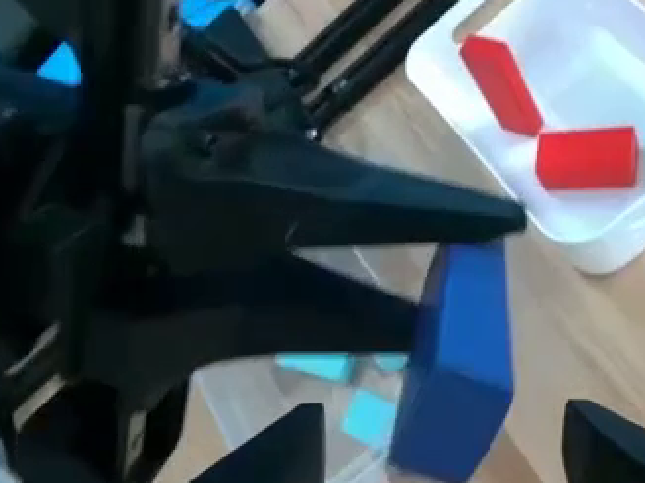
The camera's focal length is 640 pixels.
Give the two-axis move, ignoring depth, that centers the gripper on the red bar block at pixel column 586, row 158. No need to be exact. -> 11 centimetres to the right / 1 centimetre up
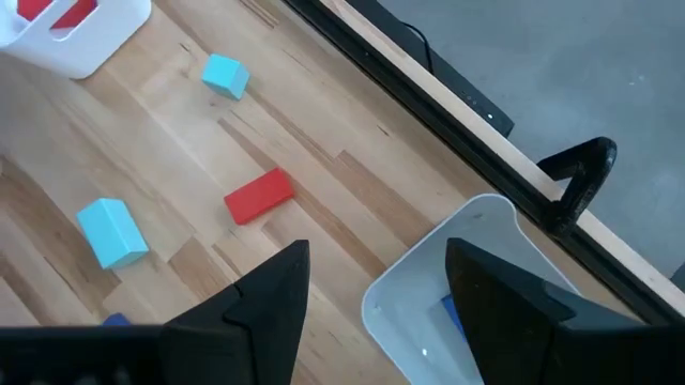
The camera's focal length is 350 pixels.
Give the two-axis move, ignoring depth, that centers the gripper on the blue block at pixel column 225, row 75. No need to be exact. -> 13 centimetres to the left / 5 centimetres up
